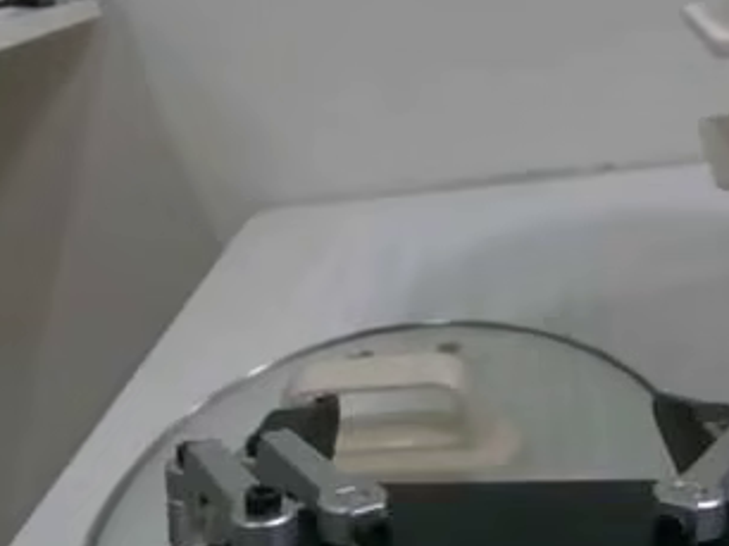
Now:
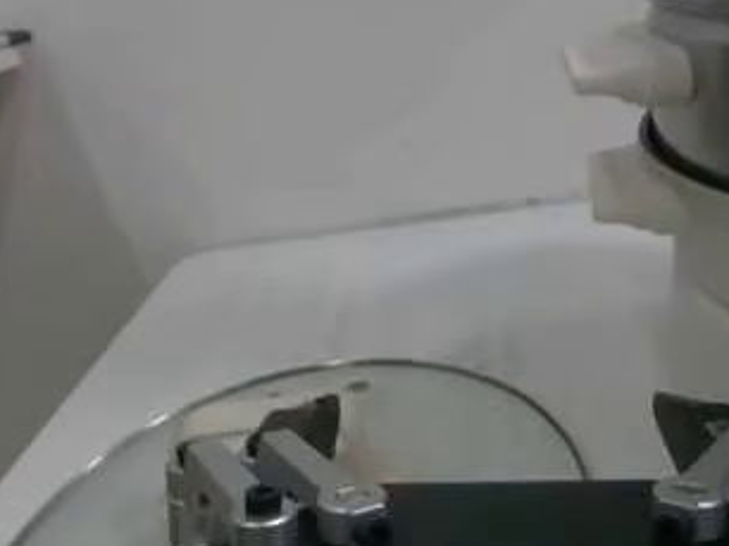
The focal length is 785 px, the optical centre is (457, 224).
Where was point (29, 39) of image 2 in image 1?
out of view
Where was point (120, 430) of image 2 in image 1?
[218, 378]
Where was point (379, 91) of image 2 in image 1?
[458, 49]
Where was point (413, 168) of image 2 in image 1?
[489, 128]
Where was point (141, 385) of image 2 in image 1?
[227, 338]
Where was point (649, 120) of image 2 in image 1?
out of view
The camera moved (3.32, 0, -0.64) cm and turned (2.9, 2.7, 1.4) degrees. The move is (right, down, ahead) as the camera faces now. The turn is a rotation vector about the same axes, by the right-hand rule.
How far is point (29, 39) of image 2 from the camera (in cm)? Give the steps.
Same point in image 1: out of view, so can't triangulate
Estimated depth ≈ 67.4 cm
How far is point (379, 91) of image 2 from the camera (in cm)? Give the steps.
Same point in image 1: (458, 49)
Lens distortion: small
Without the rotation = (458, 49) rotated by (-2.9, -2.7, -1.4) degrees = (417, 91)
Parallax in x = 417 - 379 = 38 px
Pixels from centre = 417 - 457 = -40 px
Depth = (focal length * move right - pixels from centre * move ahead) / parallax = (785 * 3.32 - (-40) * (-0.64)) / 38 = (2606.2 - 25.6) / 38 = 2580.6 / 38 = 67.9 cm
